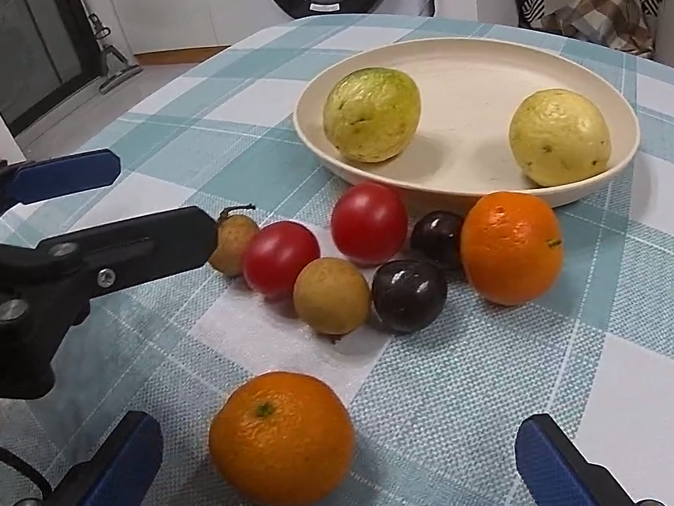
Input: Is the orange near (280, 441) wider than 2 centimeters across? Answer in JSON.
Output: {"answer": true}
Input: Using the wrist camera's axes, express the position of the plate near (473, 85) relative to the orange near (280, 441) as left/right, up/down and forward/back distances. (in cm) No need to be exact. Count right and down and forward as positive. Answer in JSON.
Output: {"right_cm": 11, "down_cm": -18, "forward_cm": 16}
